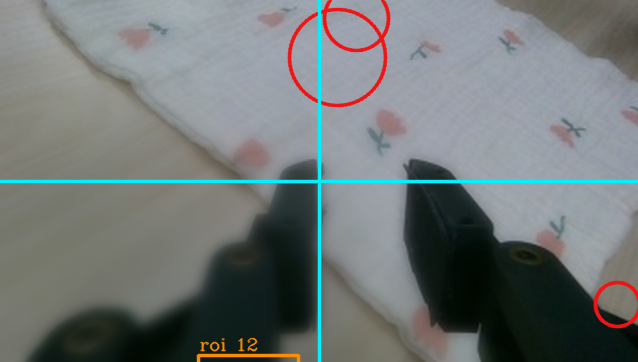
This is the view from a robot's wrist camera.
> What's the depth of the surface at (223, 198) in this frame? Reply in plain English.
The camera is separated from the surface at (223, 198) by 15.8 cm.
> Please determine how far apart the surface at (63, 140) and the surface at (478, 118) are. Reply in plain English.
The actual distance between the surface at (63, 140) and the surface at (478, 118) is close to 20.3 cm.
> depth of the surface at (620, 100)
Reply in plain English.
The surface at (620, 100) sits 26.6 cm from the camera.
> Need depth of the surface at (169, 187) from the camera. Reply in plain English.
Measured from the camera, the surface at (169, 187) is 15.5 cm away.
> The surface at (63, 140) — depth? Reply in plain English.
The surface at (63, 140) sits 15.7 cm from the camera.
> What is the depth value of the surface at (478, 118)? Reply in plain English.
The surface at (478, 118) has a depth from the camera of 22.0 cm.
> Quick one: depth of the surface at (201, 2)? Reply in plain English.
The distance from the camera to the surface at (201, 2) is 23.0 cm.
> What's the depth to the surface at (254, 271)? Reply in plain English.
The surface at (254, 271) sits 6.8 cm from the camera.
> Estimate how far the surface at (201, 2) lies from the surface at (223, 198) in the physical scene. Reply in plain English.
Going straight from the surface at (223, 198) to the surface at (201, 2) covers 13.8 cm.
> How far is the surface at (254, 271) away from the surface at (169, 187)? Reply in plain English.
As the crow flies, the surface at (254, 271) to the surface at (169, 187) is 10.1 cm.
